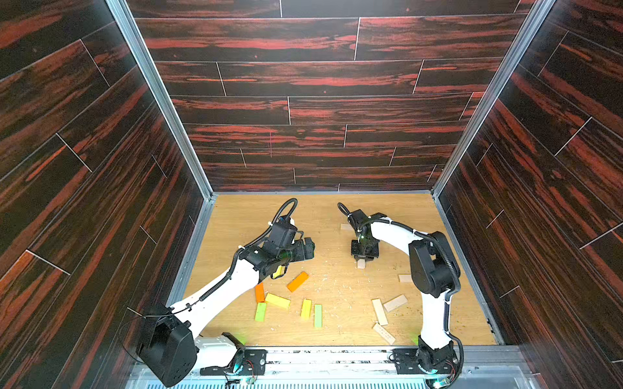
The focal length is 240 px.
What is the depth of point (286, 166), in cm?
110.5
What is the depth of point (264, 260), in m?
0.564
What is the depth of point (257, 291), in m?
0.891
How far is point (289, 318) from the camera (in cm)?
84.3
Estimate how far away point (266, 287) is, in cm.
91.7
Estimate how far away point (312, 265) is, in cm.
97.4
